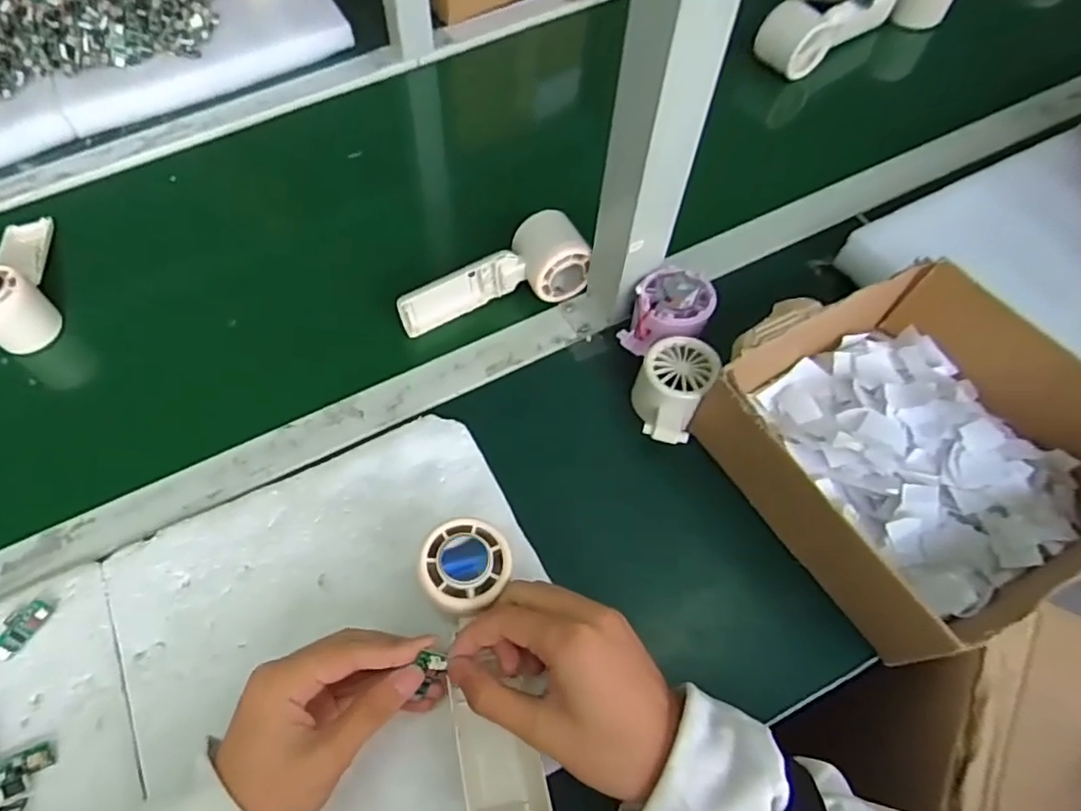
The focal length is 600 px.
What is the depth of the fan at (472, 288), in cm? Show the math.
Endpoints: (410, 338), (580, 232)
Real size: about 16.8 cm
Size in the image = sqrt((580 - 410)^2 + (338 - 232)^2) = 200 px
Depth = focal length * real size / size in the image = 600 * 16.8 / 200 = 50.4 cm
